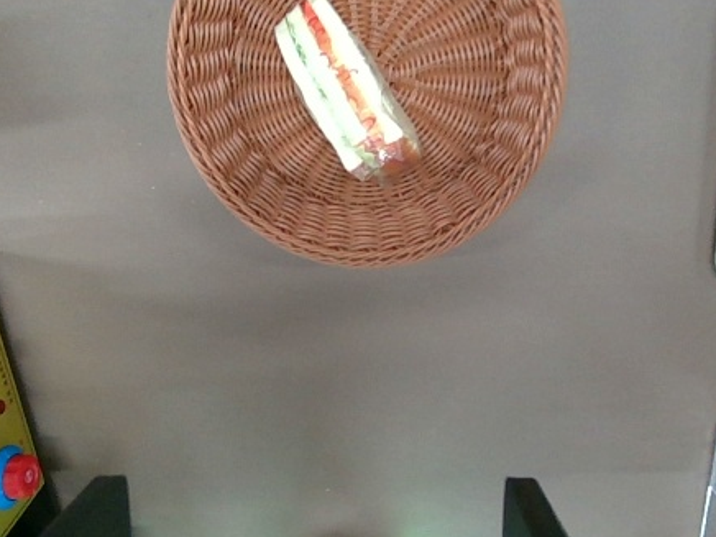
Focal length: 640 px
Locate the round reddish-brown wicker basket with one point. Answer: (x=232, y=160)
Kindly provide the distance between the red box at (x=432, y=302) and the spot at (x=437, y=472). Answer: I can't spot any red box.
